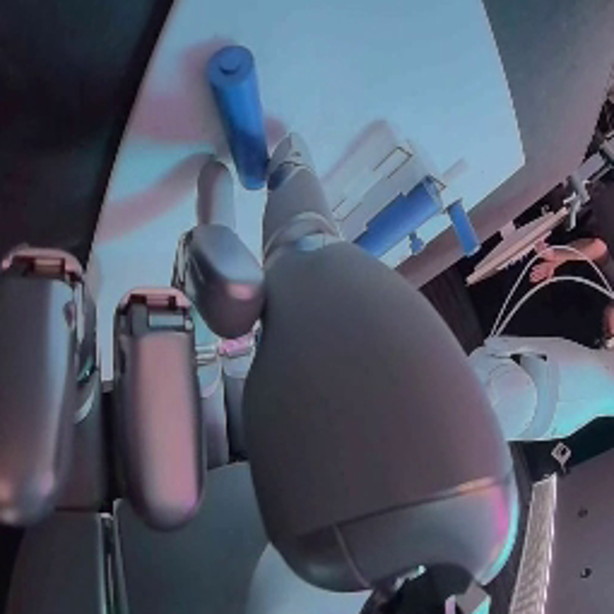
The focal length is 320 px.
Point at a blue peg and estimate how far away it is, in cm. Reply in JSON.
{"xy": [237, 104], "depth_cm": 9.6}
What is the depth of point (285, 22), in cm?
9.0
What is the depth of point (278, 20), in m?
0.089
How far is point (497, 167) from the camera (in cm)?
28.0
